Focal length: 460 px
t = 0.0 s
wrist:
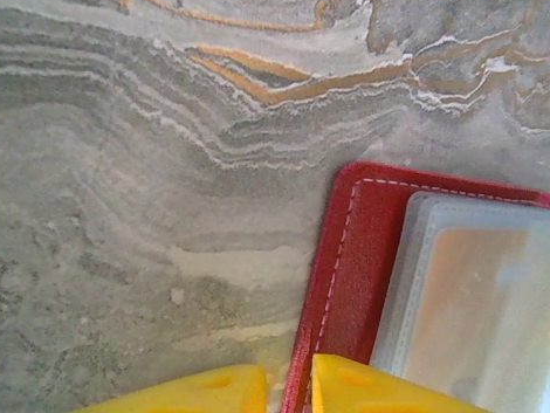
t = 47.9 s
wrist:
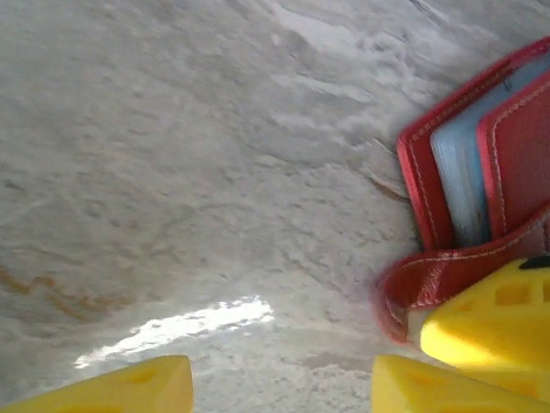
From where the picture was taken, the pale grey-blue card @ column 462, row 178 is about 0.137 metres away.
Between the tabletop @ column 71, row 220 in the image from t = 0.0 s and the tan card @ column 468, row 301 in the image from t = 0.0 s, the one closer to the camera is the tabletop.
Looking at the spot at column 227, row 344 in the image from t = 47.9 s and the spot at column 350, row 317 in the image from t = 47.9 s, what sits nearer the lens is the spot at column 227, row 344 in the image from t = 47.9 s.
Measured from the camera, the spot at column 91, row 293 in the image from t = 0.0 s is 0.070 metres away.
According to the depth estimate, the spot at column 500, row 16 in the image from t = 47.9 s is 0.156 metres from the camera.
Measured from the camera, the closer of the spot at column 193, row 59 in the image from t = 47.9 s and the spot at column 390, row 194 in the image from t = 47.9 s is the spot at column 193, row 59 in the image from t = 47.9 s.
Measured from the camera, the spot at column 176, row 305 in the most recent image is 0.115 metres away.
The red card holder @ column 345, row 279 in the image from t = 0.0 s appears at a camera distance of 0.093 metres.
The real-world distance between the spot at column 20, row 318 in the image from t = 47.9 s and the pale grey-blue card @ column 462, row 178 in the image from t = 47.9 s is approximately 0.122 metres.
